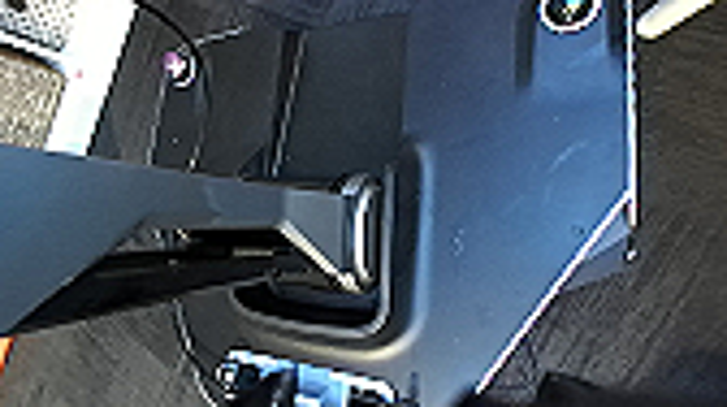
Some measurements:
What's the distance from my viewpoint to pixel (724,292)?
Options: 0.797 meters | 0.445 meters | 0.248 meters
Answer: 0.445 meters
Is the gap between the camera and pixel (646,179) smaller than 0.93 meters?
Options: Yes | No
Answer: Yes
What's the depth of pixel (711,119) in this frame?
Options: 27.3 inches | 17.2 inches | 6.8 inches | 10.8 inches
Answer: 17.2 inches
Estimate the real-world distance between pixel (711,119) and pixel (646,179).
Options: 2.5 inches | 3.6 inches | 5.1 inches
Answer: 3.6 inches
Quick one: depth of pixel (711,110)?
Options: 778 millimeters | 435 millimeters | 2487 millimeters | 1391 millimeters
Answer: 435 millimeters
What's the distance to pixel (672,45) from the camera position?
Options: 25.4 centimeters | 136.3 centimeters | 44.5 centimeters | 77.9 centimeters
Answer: 44.5 centimeters
